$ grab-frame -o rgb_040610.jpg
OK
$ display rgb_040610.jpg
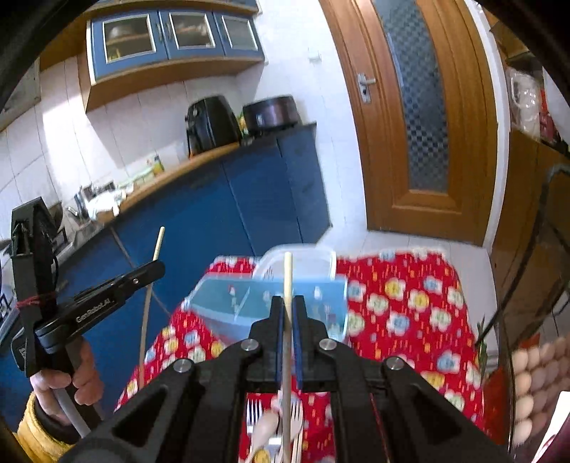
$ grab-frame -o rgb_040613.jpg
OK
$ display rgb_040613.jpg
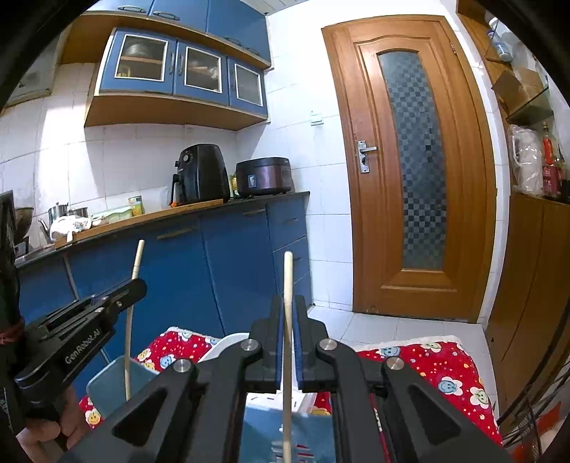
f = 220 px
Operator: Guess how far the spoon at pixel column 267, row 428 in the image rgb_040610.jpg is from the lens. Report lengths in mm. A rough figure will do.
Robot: Roughly 206 millimetres.
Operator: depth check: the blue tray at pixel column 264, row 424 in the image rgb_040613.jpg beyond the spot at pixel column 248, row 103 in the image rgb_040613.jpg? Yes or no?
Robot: No.
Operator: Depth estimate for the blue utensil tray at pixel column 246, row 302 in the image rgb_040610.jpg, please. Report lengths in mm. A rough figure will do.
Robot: It's about 301 millimetres away.
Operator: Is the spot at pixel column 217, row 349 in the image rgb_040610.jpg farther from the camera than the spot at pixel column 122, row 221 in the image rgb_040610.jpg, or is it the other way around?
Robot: The spot at pixel column 122, row 221 in the image rgb_040610.jpg, by depth.
